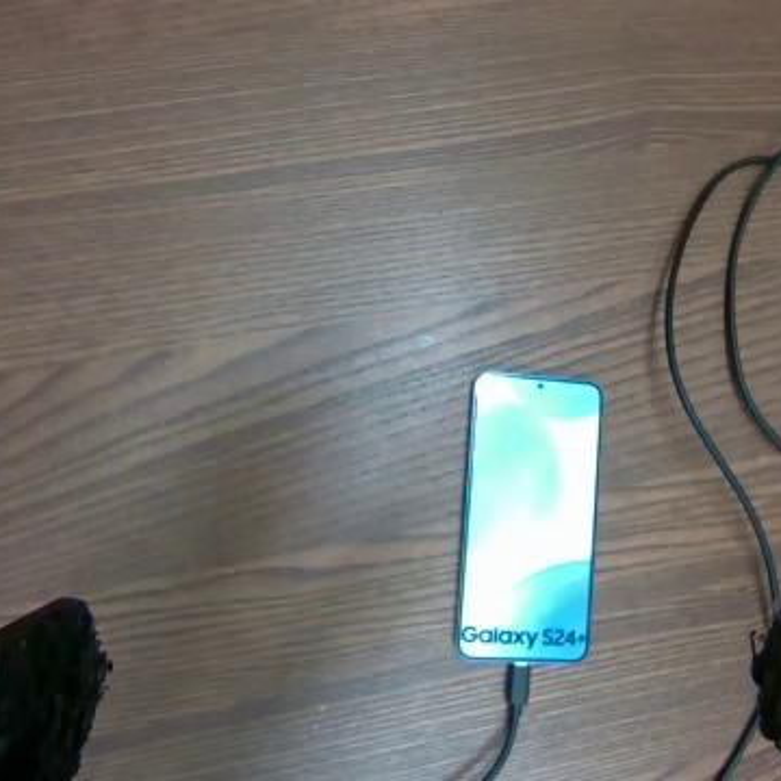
The separation between the fingertips and the phone at pixel (526, 575) measures 0.31 metres.
